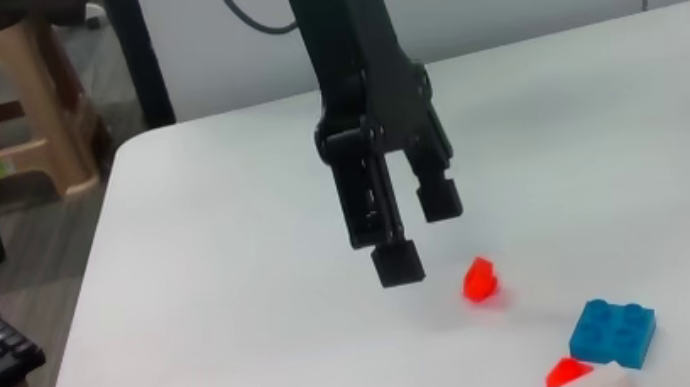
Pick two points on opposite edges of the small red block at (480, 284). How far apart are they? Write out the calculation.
True span: about 2.2 cm
Edges: (472, 301), (491, 262)
Span in pixels = sqrt((491 - 472)^2 + (301 - 262)^2) = 43 px
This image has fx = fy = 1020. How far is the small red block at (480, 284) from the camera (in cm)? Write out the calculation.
Depth = focal length * true span / span in pixels = 1020 * 2.2 / 43 = 52.2 cm
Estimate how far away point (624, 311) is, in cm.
46.3
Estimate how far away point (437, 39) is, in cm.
82.5
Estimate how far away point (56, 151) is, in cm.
241.1
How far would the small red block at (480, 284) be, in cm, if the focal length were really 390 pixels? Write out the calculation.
Depth = focal length * true span / span in pixels = 390 * 2.2 / 43 = 20.0 cm
